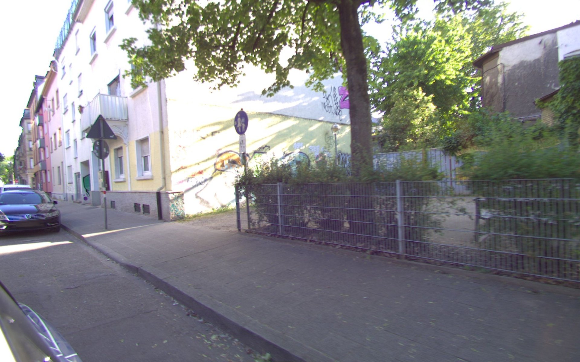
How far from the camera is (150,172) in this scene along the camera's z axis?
11.8m

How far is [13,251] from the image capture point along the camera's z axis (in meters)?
7.04

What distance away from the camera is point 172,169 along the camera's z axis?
32.8 ft

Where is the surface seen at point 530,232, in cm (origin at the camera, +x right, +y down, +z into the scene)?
(285, 60, 351)

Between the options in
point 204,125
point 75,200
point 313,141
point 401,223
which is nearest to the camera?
point 401,223

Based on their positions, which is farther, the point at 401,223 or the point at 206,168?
the point at 206,168

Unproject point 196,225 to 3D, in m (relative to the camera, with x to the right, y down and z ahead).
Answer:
(-2.68, 1.33, 9.10)

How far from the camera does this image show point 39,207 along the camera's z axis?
9.62 meters

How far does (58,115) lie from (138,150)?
21.0m

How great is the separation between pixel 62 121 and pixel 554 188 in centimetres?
3117

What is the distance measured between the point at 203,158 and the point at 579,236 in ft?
32.1

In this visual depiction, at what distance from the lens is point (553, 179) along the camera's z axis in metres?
3.26

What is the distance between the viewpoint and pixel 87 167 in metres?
21.1

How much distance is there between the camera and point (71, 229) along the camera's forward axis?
385 inches

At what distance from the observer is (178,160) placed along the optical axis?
10.1 metres

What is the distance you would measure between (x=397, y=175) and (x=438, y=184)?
561 mm

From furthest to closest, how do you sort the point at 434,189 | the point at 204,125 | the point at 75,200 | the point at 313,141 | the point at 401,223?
the point at 75,200, the point at 313,141, the point at 204,125, the point at 401,223, the point at 434,189

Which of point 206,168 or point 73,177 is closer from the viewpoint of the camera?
point 206,168

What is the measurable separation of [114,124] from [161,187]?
4639 mm

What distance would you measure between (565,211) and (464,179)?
994mm

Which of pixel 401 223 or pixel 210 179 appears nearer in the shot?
pixel 401 223

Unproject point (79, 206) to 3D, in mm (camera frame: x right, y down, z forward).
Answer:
(-13356, 1676, 19584)

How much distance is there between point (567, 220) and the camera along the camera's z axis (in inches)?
127
